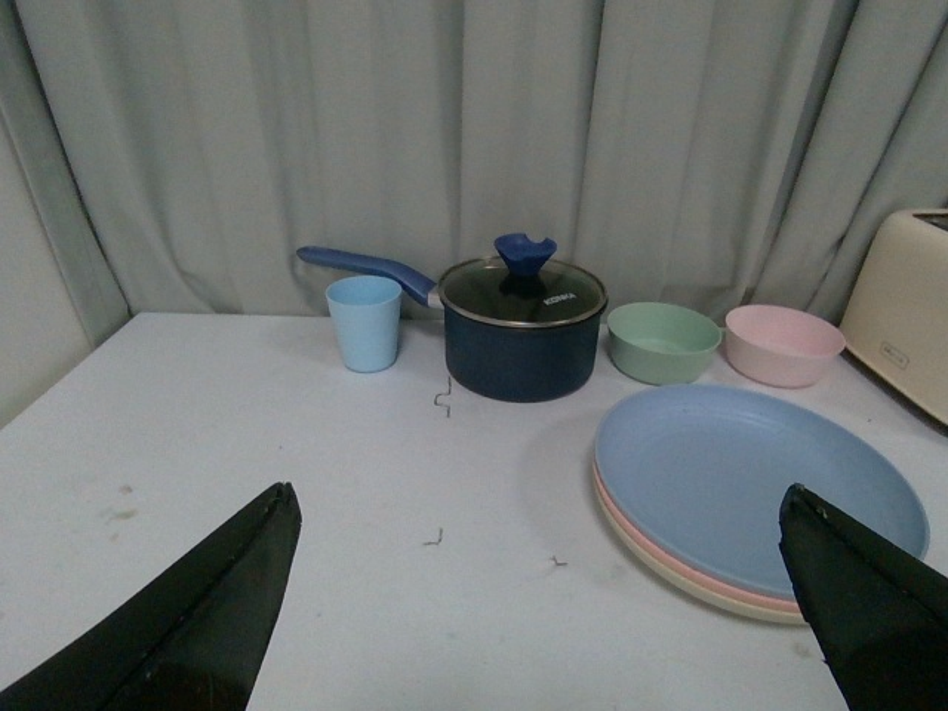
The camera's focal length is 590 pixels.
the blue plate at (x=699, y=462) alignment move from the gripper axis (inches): right: 7.1 / down: 9.8
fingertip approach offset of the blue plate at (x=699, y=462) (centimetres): 30.9
